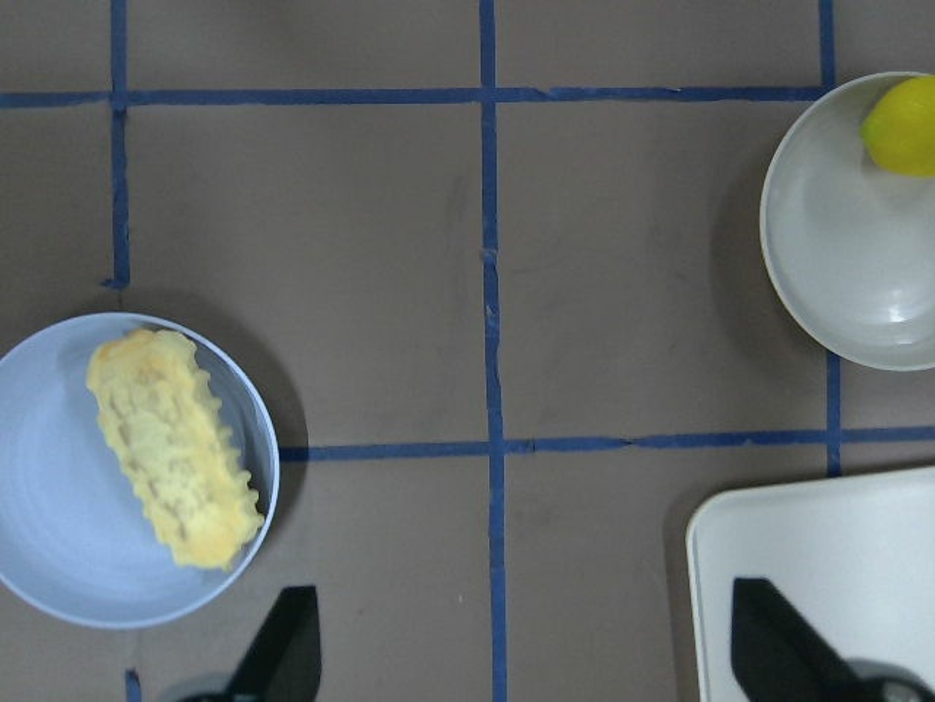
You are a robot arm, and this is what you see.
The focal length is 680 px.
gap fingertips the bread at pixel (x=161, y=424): 31.6 centimetres
